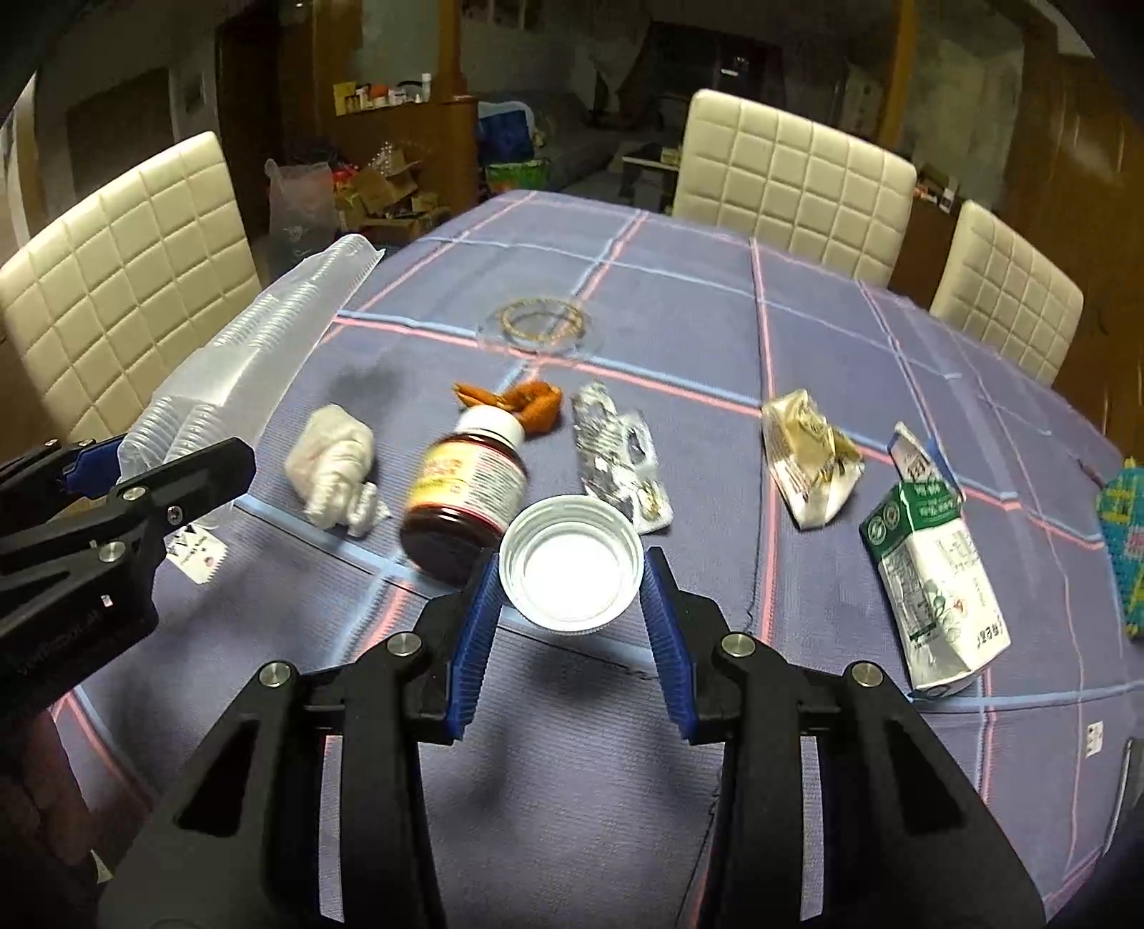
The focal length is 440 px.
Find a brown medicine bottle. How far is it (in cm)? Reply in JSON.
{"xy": [465, 494], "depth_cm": 15.0}
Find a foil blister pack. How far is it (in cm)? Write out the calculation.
Pixel: (623, 458)
Edges: (578, 470), (655, 449)
Apparent size = √((655 − 578)² + (470 − 449)²) = 80 px
Real size ≈ 3.7 cm
Distance = focal length × real size ÷ apparent size = 440 × 3.7 ÷ 80 = 20.4 cm
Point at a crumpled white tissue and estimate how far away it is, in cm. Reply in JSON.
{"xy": [337, 465], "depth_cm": 16.8}
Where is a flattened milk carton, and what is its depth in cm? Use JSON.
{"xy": [937, 572], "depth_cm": 14.1}
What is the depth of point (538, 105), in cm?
338.5
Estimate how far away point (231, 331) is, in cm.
13.2
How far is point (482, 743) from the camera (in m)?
0.129
